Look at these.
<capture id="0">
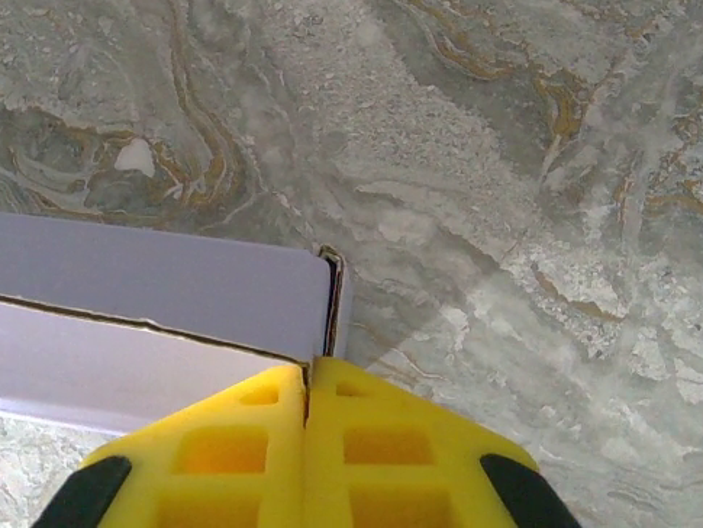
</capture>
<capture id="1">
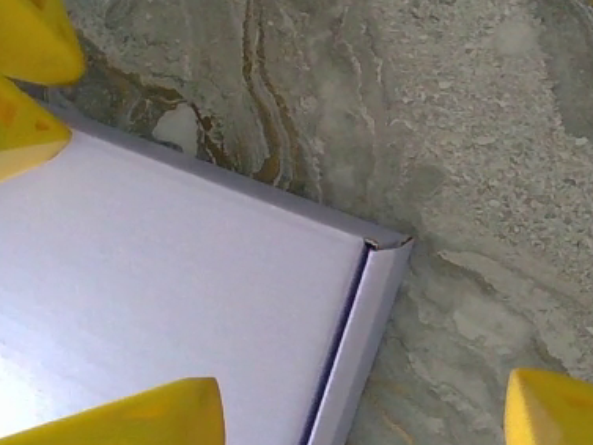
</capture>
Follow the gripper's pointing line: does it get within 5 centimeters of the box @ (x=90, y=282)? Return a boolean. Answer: false
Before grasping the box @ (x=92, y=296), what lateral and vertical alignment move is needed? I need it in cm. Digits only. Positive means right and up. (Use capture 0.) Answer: (-3.5, 1.5)
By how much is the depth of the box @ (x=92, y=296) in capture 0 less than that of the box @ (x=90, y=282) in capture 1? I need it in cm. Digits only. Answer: 10.0
